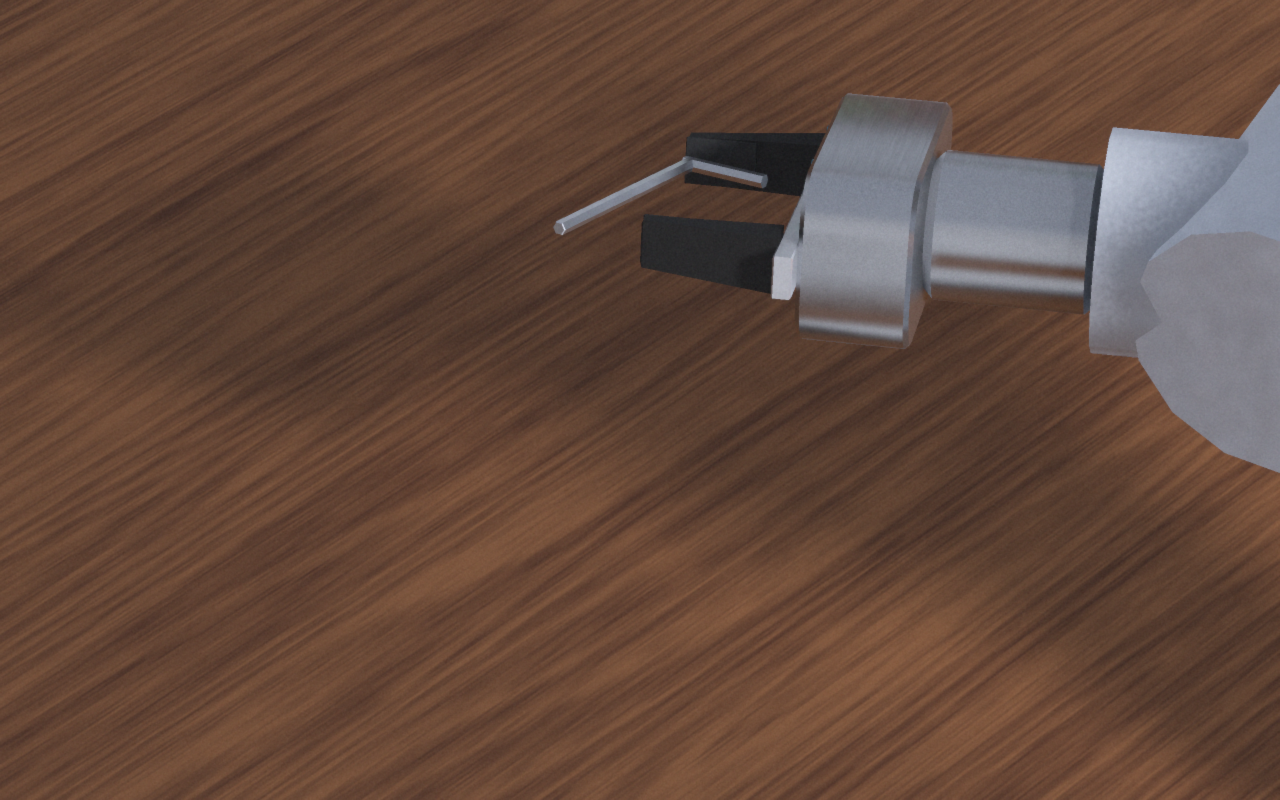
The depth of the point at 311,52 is 1.8 metres.
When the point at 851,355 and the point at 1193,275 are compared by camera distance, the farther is the point at 851,355.
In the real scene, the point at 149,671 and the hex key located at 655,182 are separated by 0.3 metres, point to point.
